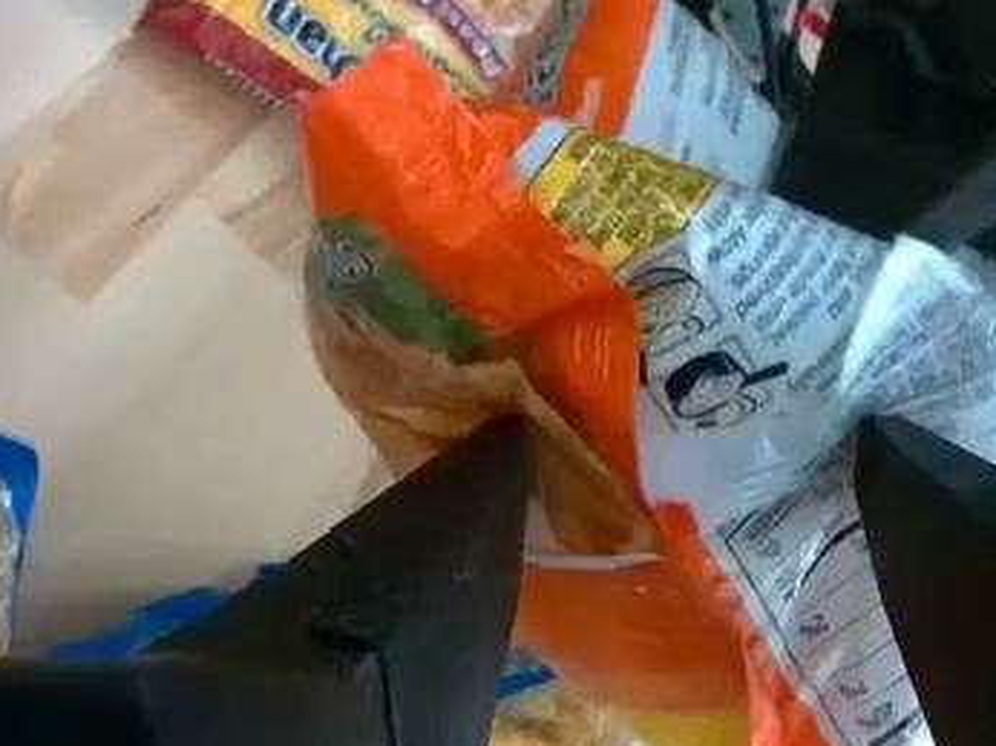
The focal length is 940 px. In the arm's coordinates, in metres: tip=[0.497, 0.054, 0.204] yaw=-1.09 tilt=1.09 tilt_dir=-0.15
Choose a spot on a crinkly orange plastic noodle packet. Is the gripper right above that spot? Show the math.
Crinkly orange plastic noodle packet: pixel (663, 401)
Spot straight below the gripper: (722, 473)
Offset right in the picture ≈ -0.015 m
Offset up in the picture ≈ 0.004 m
Picture right, in the arm's axes = (cos(yaw), sin(yaw)) = (cos(-1.09), sin(-1.09)) = (0.462, -0.887)
Picture up, in the arm's axes = (-sin(yaw), cos(yaw)) = (0.887, 0.462)
Move = offset right × picture right + offset up × picture up = -0.015 × (0.462, -0.887) + 0.004 × (0.887, 0.462) = (-0.003, 0.015) m
Goal = tip + move = (0.497, 0.054) + (-0.003, 0.015) = (0.494, 0.069) m
Length of the move = √((-0.003)² + 0.015²) = 0.015 m
Lined up (within 0.02 m)? 0.015 < 0.02, so yes
